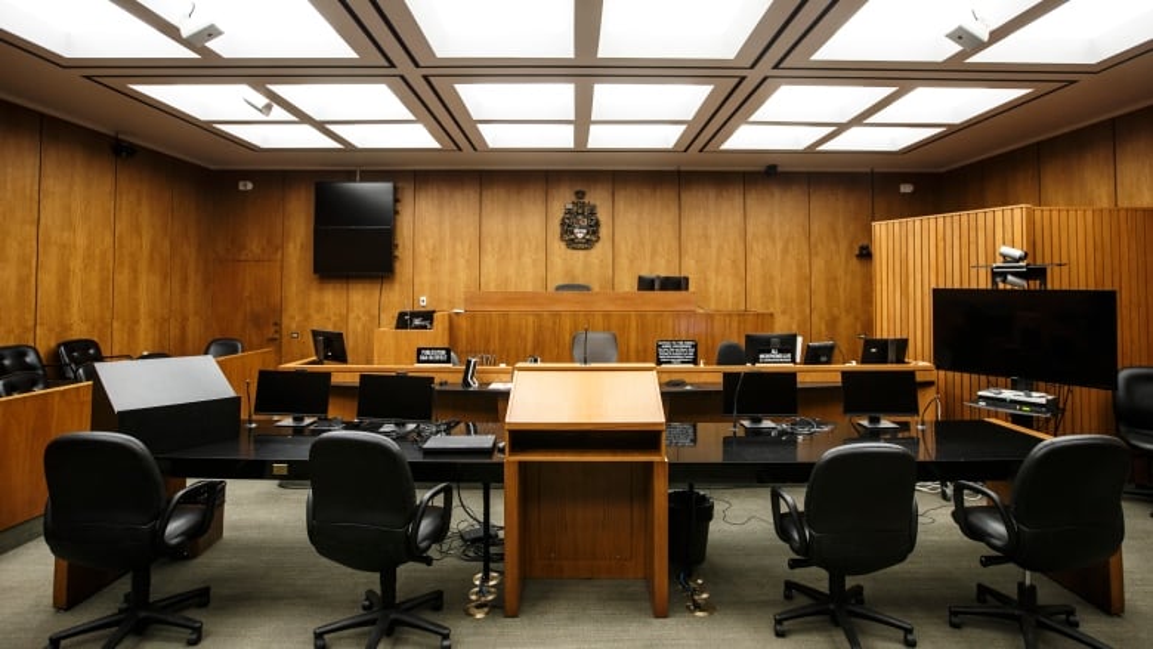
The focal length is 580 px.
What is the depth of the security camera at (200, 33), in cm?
375.0
